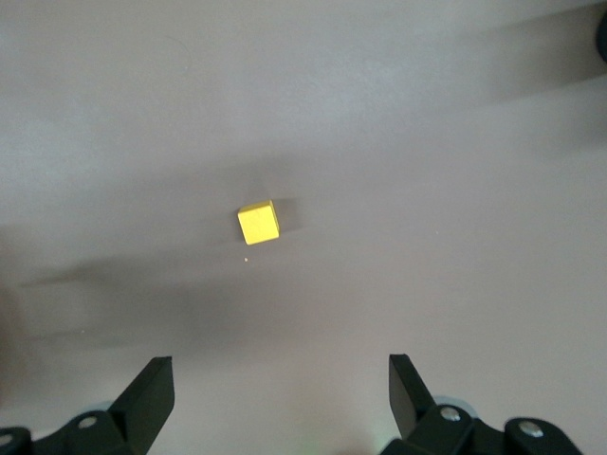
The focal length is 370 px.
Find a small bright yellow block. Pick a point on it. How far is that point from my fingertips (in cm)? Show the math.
Where the fingertips would meet: pixel (281, 362), depth ≈ 16.4 cm
Small bright yellow block: pixel (258, 218), depth ≈ 53.2 cm
Forward = object depth - fingertip depth = 53.2 - 16.4 = 36.8 cm
Right of the fingertips ≈ -5.8 cm
Down from the fingertips ≈ -7.5 cm
Total distance = √(forward² + right² + down²) = √(36.8² + (-5.8)² + (-7.5)²) = 38.0 cm
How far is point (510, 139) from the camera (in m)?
0.557
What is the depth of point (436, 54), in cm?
52.3
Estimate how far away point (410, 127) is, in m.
0.550
